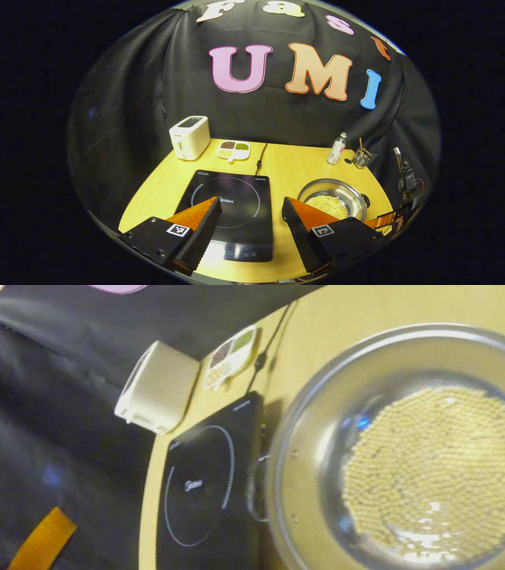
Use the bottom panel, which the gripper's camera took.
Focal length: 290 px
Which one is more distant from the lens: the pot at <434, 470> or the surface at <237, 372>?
The surface at <237, 372>.
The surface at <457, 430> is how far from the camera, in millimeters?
220 millimeters.
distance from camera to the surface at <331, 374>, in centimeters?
28.7 centimeters.
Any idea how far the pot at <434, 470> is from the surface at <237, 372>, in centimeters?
48.2 centimeters.
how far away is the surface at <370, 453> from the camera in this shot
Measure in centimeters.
28.6 centimeters.
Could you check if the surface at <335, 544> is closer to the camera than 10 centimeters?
No.
